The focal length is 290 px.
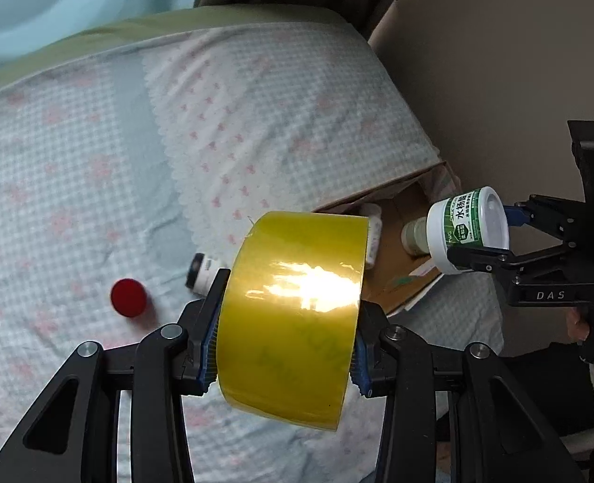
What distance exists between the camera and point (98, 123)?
37.9 centimetres

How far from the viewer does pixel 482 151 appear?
0.650 metres

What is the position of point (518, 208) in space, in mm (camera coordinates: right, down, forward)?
(208, -24, 212)

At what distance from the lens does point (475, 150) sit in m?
0.667

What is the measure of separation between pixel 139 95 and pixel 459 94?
0.781 meters

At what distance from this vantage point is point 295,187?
1.603 feet

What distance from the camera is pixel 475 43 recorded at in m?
0.511

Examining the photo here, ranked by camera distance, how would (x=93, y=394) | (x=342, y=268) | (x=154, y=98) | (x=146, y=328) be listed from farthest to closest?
(x=154, y=98)
(x=146, y=328)
(x=342, y=268)
(x=93, y=394)

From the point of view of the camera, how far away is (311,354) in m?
0.079

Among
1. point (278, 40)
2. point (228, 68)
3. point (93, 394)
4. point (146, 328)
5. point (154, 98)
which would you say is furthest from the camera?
point (278, 40)

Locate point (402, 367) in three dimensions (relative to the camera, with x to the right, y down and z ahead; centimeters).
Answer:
(2.7, 3.3, 6.6)

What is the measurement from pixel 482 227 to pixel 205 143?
1.371ft

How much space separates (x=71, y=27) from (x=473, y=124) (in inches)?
45.00

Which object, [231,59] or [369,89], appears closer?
[231,59]

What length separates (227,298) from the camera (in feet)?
0.282

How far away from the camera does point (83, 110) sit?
1.208 ft

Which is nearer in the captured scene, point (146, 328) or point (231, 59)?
point (146, 328)

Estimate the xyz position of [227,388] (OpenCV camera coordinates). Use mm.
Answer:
(-23, 51, 88)

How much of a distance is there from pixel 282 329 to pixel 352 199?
34.7 cm

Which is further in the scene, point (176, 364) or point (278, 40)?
point (278, 40)

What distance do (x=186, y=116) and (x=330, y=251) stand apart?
17.92 inches

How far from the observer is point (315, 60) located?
0.554 meters

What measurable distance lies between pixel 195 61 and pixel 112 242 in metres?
0.369
